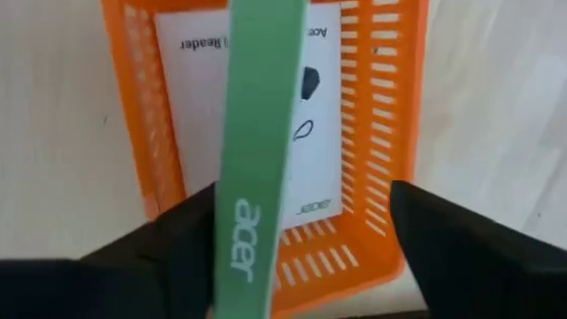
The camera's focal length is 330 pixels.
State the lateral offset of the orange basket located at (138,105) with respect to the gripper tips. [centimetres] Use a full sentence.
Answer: The lateral offset of the orange basket located at (138,105) from the gripper fingertips is 5.1 cm to the left.
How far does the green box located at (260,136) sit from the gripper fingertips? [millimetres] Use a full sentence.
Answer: The distance separating the green box located at (260,136) from the fingertips is 49 mm.
